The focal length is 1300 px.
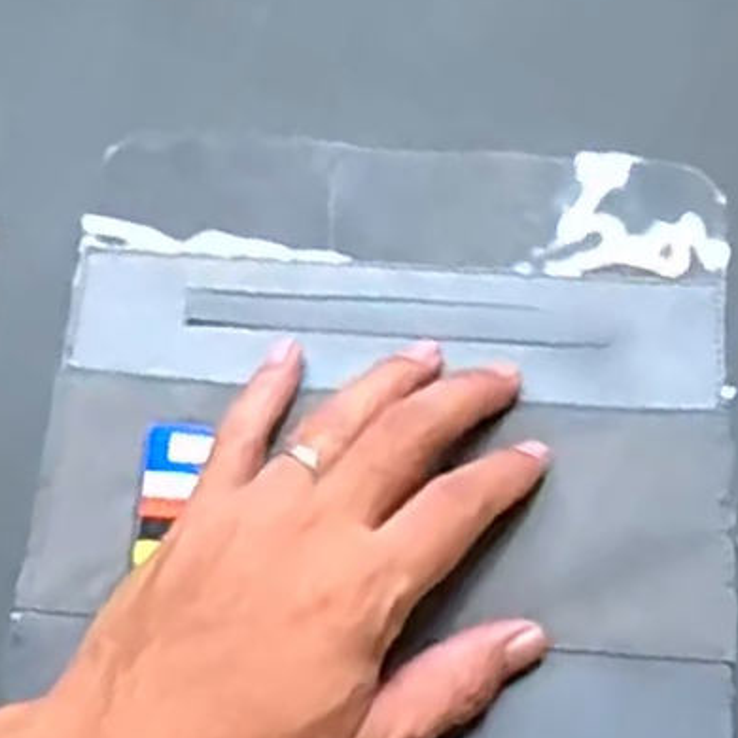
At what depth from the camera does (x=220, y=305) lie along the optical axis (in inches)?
17.41

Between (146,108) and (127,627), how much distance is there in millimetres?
199

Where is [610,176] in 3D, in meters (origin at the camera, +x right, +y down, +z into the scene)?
(0.084, -0.067, 0.456)

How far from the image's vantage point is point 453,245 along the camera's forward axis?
0.447m

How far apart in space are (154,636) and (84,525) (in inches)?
2.59

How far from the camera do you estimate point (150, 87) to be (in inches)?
18.74

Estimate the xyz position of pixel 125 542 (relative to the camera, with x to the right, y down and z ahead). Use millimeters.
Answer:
(-77, 55, 411)

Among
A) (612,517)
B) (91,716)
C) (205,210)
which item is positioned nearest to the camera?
(91,716)

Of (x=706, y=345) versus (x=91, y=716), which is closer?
(x=91, y=716)

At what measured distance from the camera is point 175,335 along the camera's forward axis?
440 mm

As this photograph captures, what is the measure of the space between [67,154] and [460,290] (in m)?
0.149

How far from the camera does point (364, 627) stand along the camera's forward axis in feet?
1.152

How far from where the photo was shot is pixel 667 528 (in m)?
0.408

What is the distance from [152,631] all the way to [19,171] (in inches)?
7.37

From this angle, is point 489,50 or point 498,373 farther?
point 489,50

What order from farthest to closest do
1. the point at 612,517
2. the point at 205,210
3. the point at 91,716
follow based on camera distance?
the point at 205,210 > the point at 612,517 > the point at 91,716

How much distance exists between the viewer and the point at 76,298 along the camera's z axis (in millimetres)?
444

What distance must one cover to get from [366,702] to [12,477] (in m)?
0.140

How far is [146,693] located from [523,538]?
130 mm

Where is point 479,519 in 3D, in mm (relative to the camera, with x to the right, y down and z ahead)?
(32, 44, 380)

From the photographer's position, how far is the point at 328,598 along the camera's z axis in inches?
13.85

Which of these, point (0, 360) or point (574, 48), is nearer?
point (0, 360)

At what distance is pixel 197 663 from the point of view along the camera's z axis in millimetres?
348
